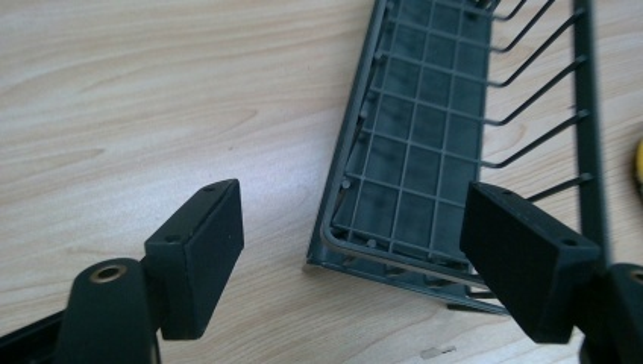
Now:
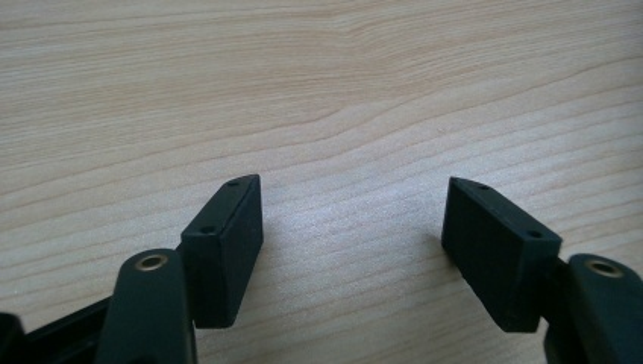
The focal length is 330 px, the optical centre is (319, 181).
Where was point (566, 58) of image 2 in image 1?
[363, 324]
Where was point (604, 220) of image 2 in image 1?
out of view
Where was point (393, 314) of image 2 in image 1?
out of view
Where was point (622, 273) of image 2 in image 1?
on the gripper
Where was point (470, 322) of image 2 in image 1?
out of view
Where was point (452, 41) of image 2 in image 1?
[271, 311]
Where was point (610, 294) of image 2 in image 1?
on the gripper
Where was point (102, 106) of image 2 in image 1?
out of view
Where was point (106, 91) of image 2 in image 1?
out of view
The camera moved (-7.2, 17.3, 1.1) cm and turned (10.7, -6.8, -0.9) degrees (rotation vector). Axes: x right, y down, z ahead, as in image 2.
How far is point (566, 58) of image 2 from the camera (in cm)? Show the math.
Match in image 1: (363, 324)
Lens distortion: small
With the camera's turn undone = (363, 324) rotated by (-10.7, 6.8, 0.9) degrees = (408, 411)
Shift in y = 411 - 58 = 353 px
Pixels from centre = 411 - 181 = 230 px
Depth = (focal length × move down - pixels from centre × move ahead) / shift = (330 × 17.3 - 230 × 1.1) / 353 = (5709 - 253) / 353 = 5456 / 353 = 15.5 cm
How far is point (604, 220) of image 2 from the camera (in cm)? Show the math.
Match in image 1: out of view, so can't triangulate
Depth by eye ≈ 11.2 cm
